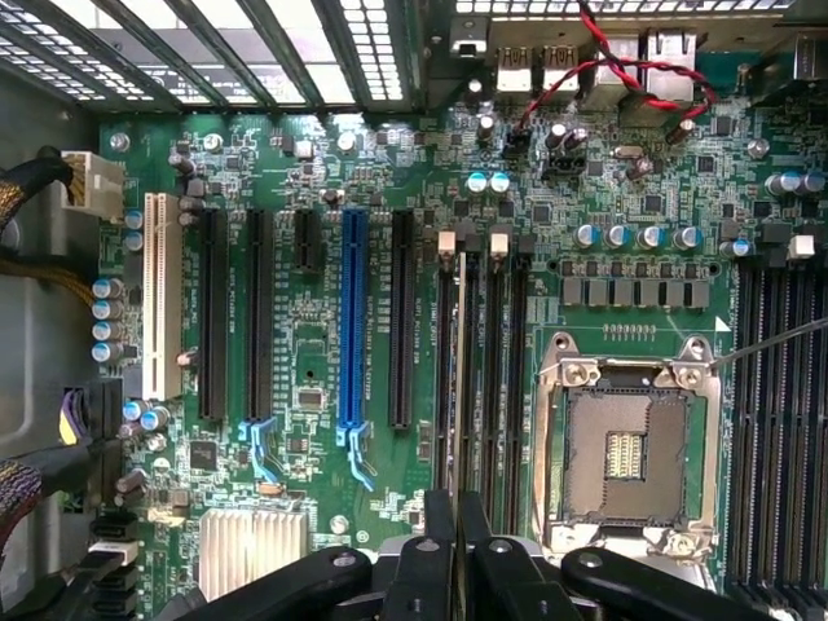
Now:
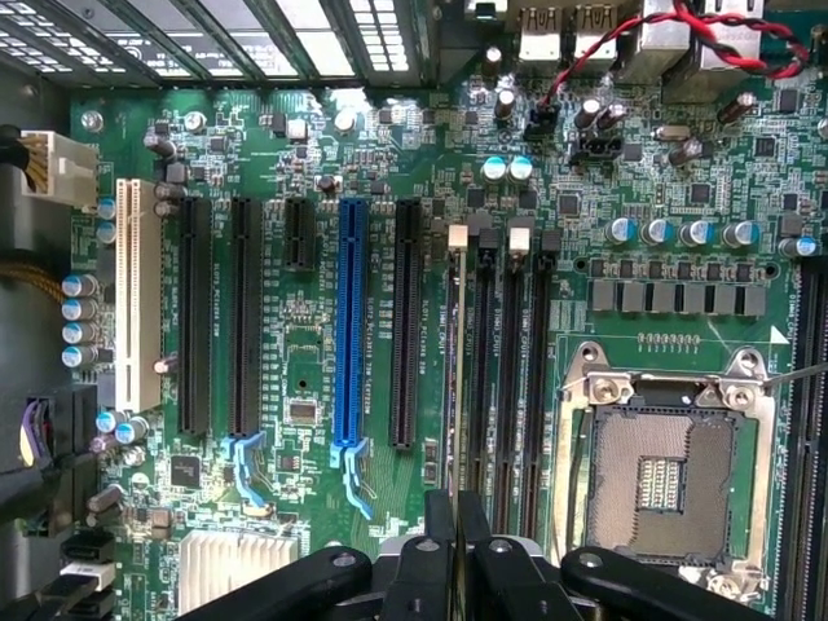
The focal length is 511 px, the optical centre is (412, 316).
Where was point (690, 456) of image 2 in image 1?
[650, 430]
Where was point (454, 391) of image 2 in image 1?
[445, 378]
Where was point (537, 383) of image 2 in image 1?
[517, 369]
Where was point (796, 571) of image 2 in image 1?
[741, 528]
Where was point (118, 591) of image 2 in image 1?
[140, 567]
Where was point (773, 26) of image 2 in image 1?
[692, 73]
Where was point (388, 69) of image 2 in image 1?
[385, 98]
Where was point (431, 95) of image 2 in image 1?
[421, 119]
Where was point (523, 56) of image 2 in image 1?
[500, 87]
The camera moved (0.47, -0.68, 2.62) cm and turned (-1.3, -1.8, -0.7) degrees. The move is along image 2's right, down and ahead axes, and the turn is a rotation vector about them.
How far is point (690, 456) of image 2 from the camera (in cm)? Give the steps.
Match in image 1: (650, 430)
Lens distortion: small
Without the rotation = (650, 430) rotated by (1.3, 1.8, 0.7) degrees = (667, 423)
Shift in y = 423 − 456 = -33 px
Pixels from centre = 423 − 316 = 107 px
Depth = (focal length × move down − pixels from centre × move ahead) / shift = (511 × (-0.68) − 107 × 2.62) / (-33) = (-347.48 − 280.34) / (-33) = -627.82 / (-33) = 19.0 cm
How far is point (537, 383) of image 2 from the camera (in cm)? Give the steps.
Match in image 1: (517, 369)
Lens distortion: small
Without the rotation = (517, 369) rotated by (1.3, 1.8, 0.7) degrees = (533, 359)
Shift in y = 359 − 383 = -24 px
Pixels from centre = 359 − 316 = 43 px
Depth = (focal length × move down − pixels from centre × move ahead) / shift = (511 × (-0.68) − 43 × 2.62) / (-24) = (-347.48 − 112.66) / (-24) = -460.14 / (-24) = 19.2 cm
